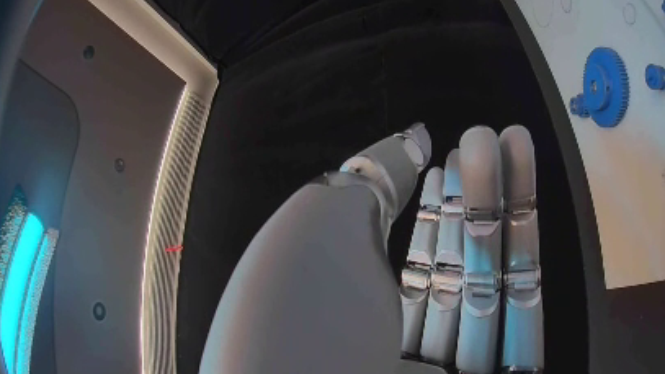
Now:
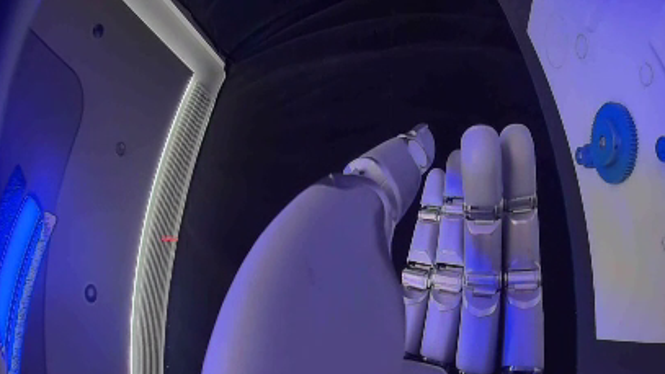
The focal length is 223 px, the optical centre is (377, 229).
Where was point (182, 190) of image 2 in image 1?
[183, 199]
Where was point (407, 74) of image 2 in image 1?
[399, 57]
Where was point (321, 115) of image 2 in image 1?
[316, 106]
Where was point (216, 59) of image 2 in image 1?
[208, 66]
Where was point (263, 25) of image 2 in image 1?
[253, 27]
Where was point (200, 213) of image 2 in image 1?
[202, 219]
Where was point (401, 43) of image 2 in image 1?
[390, 27]
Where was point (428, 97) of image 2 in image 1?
[422, 76]
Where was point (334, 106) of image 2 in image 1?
[328, 97]
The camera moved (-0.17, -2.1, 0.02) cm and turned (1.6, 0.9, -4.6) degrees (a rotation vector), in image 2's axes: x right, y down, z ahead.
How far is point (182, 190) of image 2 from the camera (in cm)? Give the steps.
Match in image 1: (183, 199)
Lens distortion: too large to triangulate
Depth by eye ≈ 97.5 cm
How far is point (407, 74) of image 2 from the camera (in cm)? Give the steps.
Match in image 1: (399, 57)
Lens distortion: too large to triangulate
Depth by eye ≈ 64.8 cm
